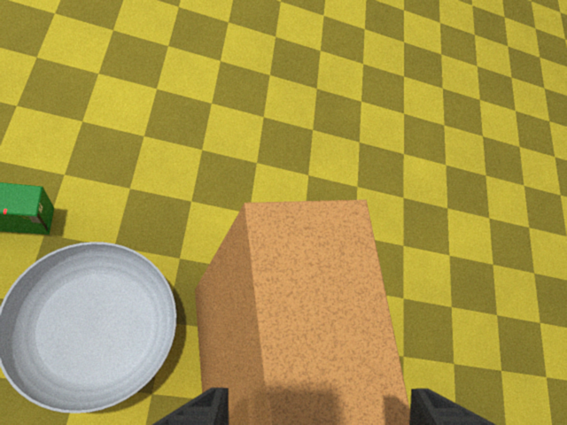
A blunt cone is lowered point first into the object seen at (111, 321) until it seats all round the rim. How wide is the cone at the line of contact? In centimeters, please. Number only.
10.8

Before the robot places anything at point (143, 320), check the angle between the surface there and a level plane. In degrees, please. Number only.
0

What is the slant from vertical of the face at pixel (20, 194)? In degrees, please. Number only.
90

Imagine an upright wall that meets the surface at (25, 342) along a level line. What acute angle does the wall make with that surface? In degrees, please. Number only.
44

